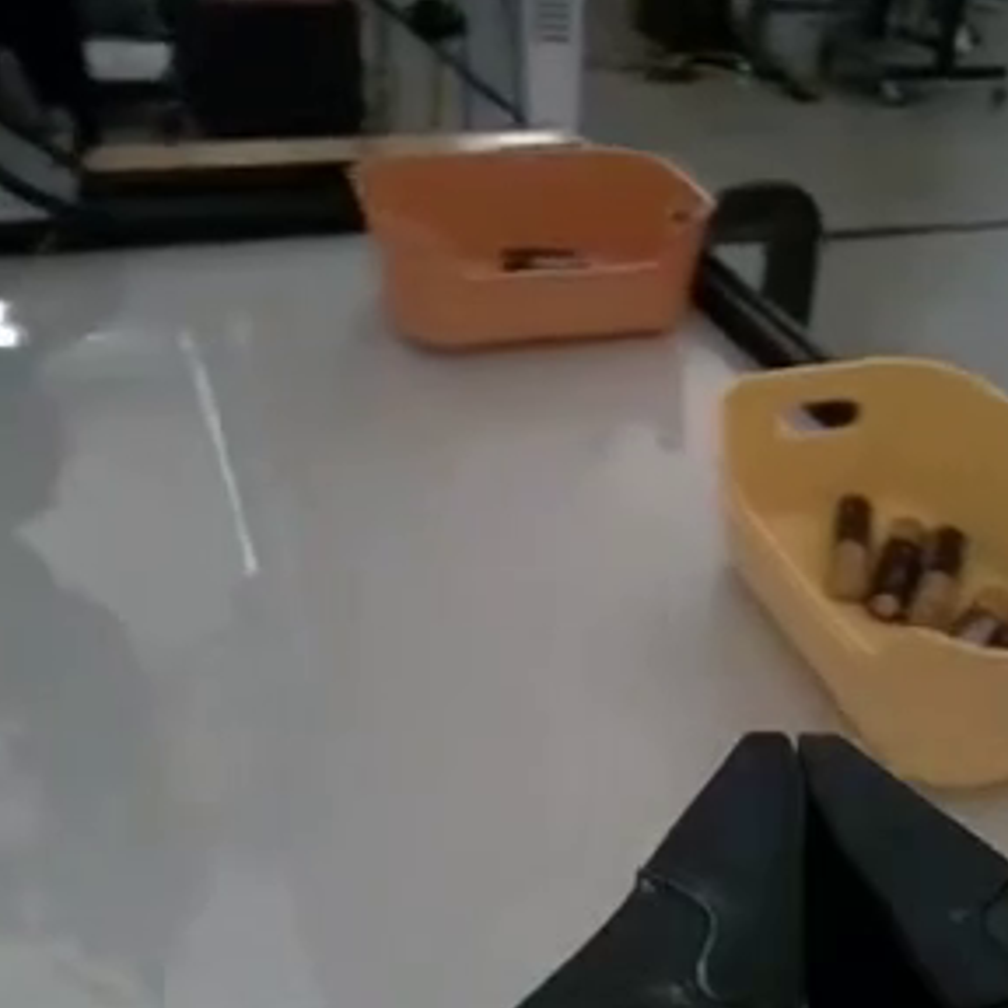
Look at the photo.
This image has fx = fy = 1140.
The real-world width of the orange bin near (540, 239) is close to 144 mm.
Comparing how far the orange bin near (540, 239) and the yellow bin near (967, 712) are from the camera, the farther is the orange bin.
